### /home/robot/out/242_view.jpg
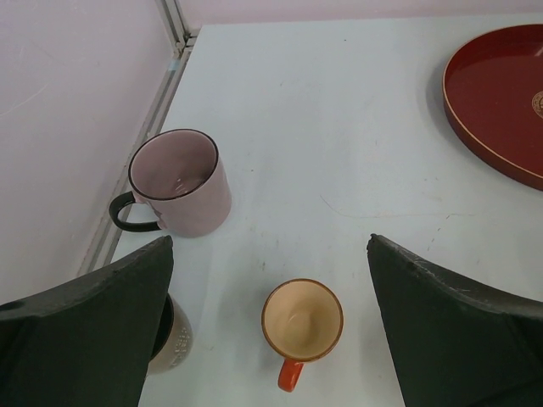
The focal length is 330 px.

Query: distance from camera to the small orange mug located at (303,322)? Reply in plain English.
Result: Depth: 305 millimeters.
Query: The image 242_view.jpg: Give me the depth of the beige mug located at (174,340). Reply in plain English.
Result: Estimated at 244 millimeters.
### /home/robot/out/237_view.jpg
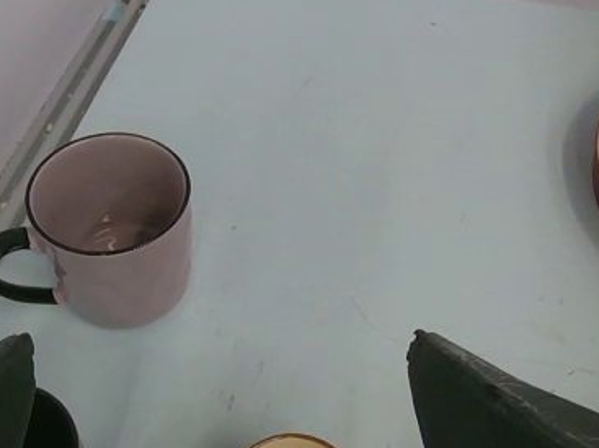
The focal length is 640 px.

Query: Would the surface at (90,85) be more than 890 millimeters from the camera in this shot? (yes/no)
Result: no
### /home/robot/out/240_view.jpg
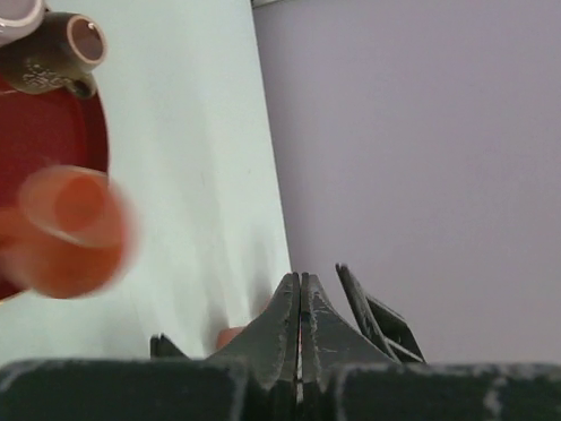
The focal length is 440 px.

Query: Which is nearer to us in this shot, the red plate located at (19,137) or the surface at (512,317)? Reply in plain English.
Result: It's the red plate located at (19,137).
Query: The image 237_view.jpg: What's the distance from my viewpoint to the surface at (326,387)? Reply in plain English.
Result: I'd say 370 millimeters.
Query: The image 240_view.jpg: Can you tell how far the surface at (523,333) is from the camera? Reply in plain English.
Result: Estimated at 823 millimeters.
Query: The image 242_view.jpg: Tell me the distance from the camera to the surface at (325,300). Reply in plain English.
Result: Estimated at 277 millimeters.
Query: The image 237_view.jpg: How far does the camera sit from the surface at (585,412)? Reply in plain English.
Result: The depth is 101 millimeters.
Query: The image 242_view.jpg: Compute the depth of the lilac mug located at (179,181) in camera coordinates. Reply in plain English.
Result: Around 390 millimeters.
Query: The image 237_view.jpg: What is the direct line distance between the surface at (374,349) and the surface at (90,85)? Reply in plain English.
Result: My estimate is 336 millimeters.
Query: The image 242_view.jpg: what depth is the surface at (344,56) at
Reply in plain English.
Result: About 516 millimeters.
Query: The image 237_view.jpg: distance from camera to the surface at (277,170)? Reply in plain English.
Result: 475 millimeters, roughly.
